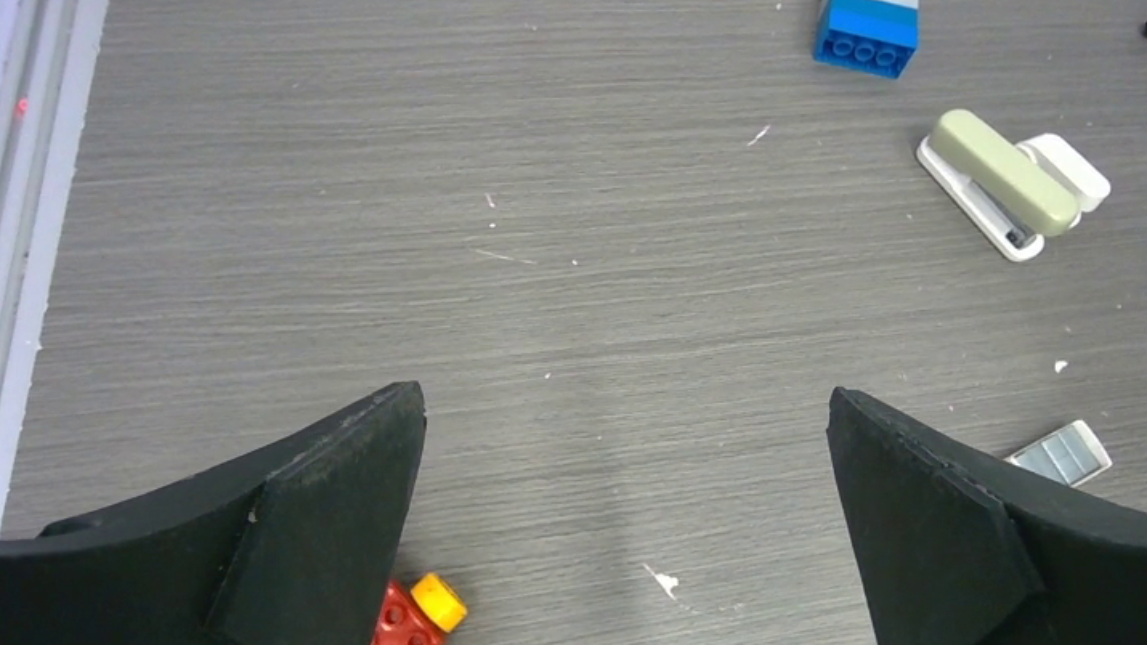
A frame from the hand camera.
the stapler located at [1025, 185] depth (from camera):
42 centimeters
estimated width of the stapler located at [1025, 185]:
7 centimeters
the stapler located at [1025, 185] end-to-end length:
10 centimeters
